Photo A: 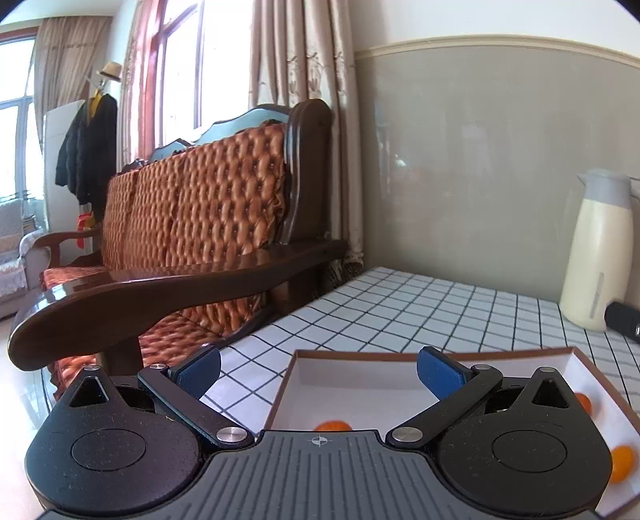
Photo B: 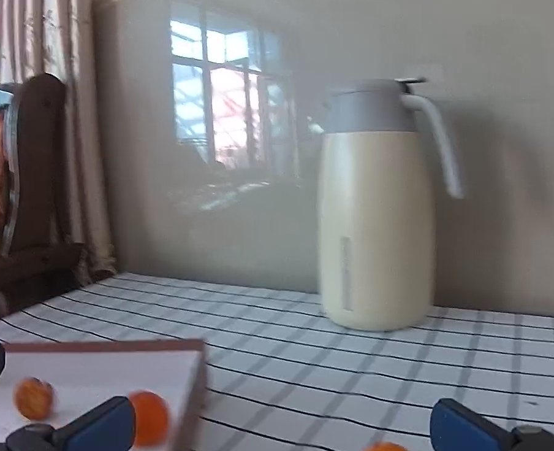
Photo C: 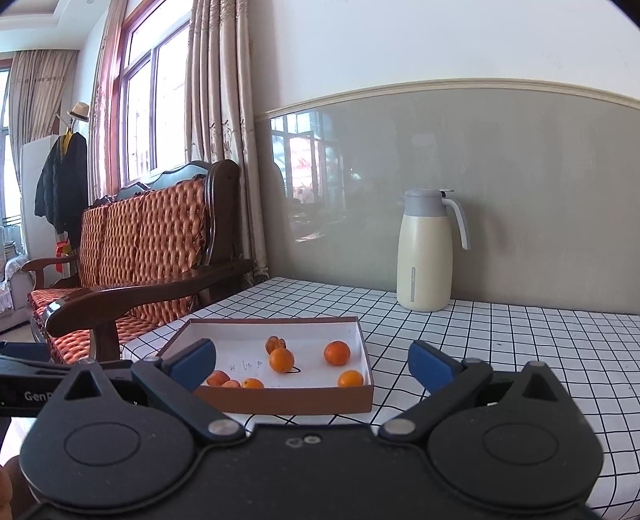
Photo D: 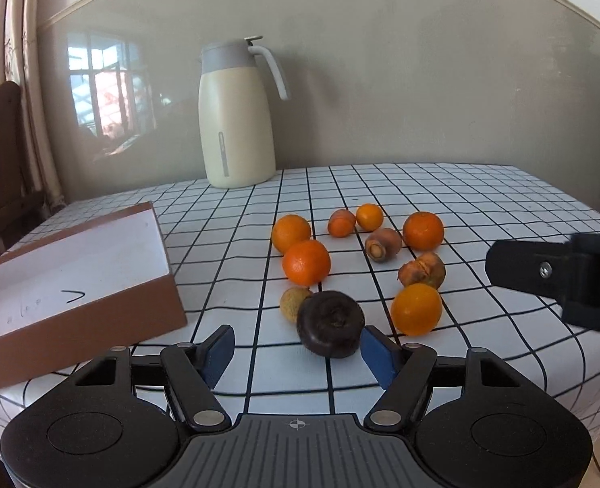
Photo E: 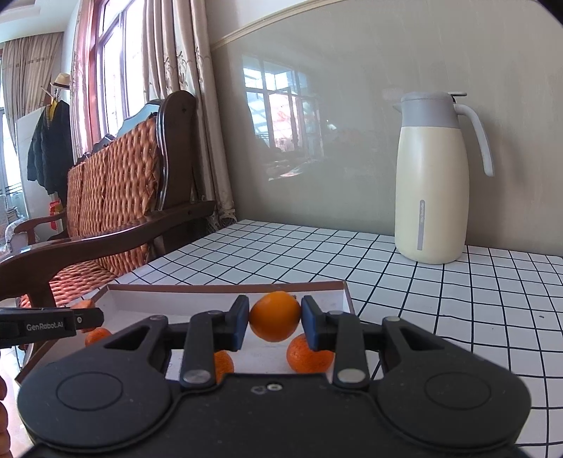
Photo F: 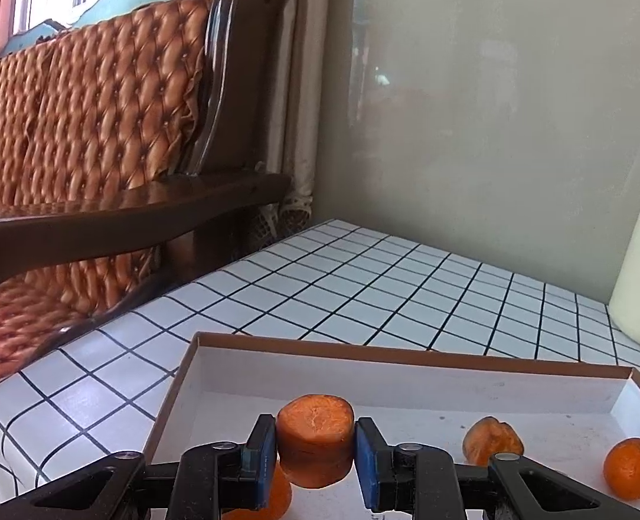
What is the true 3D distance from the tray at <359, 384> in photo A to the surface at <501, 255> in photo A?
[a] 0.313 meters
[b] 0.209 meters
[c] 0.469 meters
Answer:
c
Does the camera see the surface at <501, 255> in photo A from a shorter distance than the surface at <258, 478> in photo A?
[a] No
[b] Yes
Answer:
a
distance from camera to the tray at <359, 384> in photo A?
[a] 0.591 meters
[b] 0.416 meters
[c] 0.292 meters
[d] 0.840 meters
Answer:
c
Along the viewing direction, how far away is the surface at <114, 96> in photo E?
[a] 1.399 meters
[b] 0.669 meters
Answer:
a
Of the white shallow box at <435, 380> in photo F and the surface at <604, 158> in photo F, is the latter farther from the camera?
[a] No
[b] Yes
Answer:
b
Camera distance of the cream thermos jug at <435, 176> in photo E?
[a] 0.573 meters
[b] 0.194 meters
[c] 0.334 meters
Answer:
c
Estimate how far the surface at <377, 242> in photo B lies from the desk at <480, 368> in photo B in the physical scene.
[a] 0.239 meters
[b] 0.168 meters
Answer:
b
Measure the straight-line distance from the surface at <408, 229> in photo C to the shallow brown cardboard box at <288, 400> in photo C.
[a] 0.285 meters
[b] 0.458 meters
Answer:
b
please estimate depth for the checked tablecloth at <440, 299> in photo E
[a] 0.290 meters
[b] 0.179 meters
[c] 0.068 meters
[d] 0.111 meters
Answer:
a
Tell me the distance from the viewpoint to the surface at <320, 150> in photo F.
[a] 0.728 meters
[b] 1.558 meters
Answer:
a
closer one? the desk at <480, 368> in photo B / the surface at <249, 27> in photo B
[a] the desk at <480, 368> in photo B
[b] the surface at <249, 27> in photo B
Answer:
a
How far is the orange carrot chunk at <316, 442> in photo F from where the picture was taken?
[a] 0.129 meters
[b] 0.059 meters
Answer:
a
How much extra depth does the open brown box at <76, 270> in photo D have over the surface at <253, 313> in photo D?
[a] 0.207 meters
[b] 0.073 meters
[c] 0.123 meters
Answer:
b
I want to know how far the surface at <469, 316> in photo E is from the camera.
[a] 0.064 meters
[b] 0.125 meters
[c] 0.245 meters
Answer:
c
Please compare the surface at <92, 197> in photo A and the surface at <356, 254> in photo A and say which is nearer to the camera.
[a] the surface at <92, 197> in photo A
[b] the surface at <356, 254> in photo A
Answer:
b
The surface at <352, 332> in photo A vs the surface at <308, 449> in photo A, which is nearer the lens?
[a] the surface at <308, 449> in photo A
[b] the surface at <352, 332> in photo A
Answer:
a
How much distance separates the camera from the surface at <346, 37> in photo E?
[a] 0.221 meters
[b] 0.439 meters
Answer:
b
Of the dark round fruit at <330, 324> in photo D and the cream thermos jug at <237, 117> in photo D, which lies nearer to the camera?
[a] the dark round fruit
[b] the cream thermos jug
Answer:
a
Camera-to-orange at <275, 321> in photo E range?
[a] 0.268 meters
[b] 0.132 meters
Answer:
b
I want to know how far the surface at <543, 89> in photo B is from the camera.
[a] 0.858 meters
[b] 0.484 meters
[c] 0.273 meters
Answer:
b
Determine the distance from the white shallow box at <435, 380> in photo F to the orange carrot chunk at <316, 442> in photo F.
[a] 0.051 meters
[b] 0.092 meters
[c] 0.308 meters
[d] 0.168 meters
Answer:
d
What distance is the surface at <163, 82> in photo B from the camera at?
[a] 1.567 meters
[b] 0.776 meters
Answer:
b
